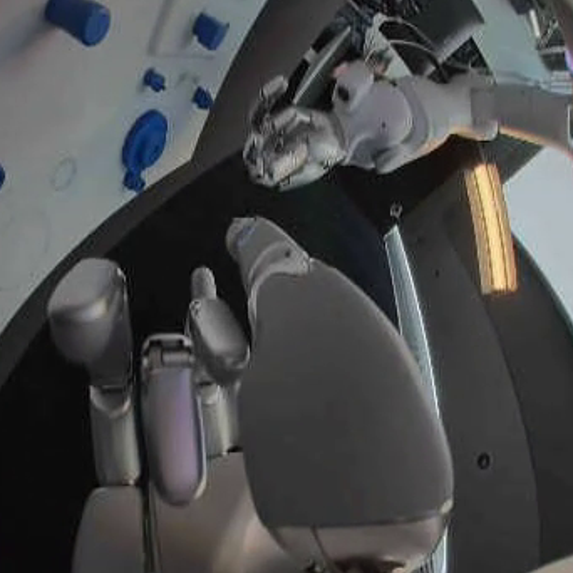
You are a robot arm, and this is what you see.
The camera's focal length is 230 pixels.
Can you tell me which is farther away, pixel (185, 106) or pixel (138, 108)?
Pixel (185, 106)
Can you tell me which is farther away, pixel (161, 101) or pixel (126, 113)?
Pixel (161, 101)
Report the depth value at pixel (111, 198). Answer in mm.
209 millimeters
